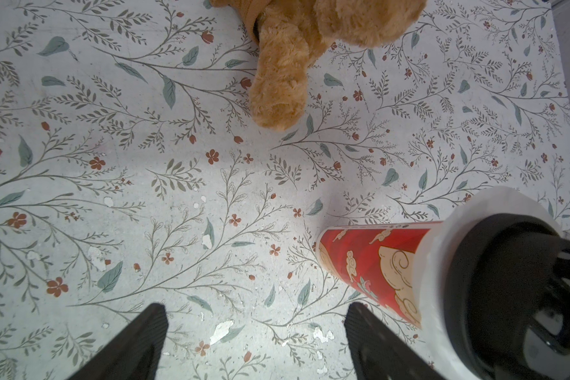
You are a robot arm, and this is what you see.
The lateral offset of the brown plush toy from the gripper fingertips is 0.040 m right.
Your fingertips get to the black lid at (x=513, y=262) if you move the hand 0.120 m right, 0.014 m up and 0.015 m forward.
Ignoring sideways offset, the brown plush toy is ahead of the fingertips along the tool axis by 0.229 m.
